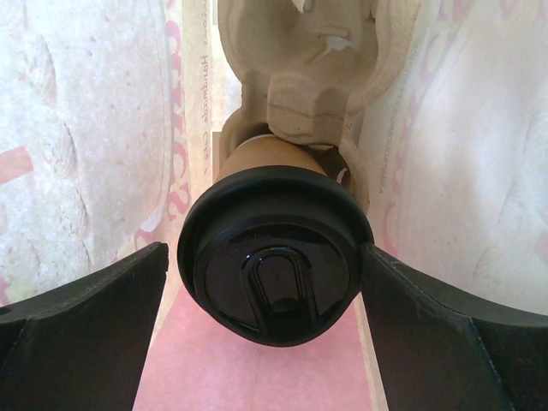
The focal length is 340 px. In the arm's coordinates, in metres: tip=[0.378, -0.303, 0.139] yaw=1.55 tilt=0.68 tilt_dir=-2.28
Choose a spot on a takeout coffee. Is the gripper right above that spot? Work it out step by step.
Takeout coffee: at (274, 257)
Where the gripper would land: (261, 251)
Gap right in the image ≈ 0.013 m
Gap up in the image ≈ 0.007 m
Image right, in the arm's axes = (cos(yaw), sin(yaw)) = (cos(1.55), sin(1.55)) = (0.021, 1.000)
Image up, in the arm's axes = (-sin(yaw), cos(yaw)) = (-1.000, 0.021)
Move = gap right × image right + gap up × image up = 0.013 × (0.021, 1.000) + 0.007 × (-1.000, 0.021) = (-0.007, 0.013) m
Target = tip + move = (0.378, -0.303) + (-0.007, 0.013) = (0.371, -0.290) m
Distance to move = √((-0.007)² + 0.013²) = 0.015 m
Lined up (within 0.02 m)? 0.015 < 0.02, so yes
